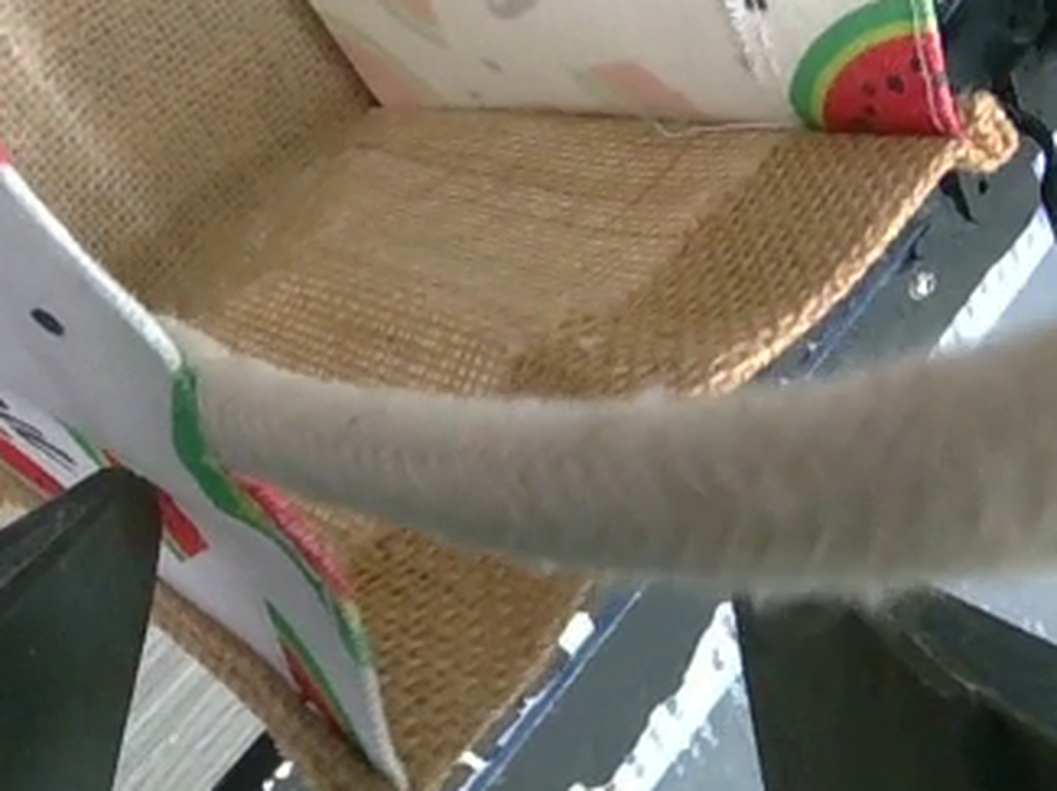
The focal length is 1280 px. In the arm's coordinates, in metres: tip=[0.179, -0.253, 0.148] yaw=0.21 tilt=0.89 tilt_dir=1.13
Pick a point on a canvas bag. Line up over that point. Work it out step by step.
Canvas bag: pixel (453, 694)
Where the gripper would land: (31, 314)
Offset right in the picture ≈ -0.007 m, after correcting for the viewing angle (in raw pixels, the point is right of the landing spot)
Offset up in the picture ≈ -0.018 m
Picture right, in the arm's axes = (cos(yaw), sin(yaw)) = (cos(0.21), sin(0.21)) = (0.978, 0.208)
Picture up, in the arm's axes = (-sin(yaw), cos(yaw)) = (-0.208, 0.978)
Move = offset right × picture right + offset up × picture up = -0.007 × (0.978, 0.208) + (-0.018) × (-0.208, 0.978) = (-0.003, -0.019) m
Goal = tip + move = (0.179, -0.253) + (-0.003, -0.019) = (0.176, -0.272) m
Distance to move = √((-0.003)² + (-0.019)²) = 0.019 m
Already lined up (within 0.02 m)? 0.019 < 0.02, so yes
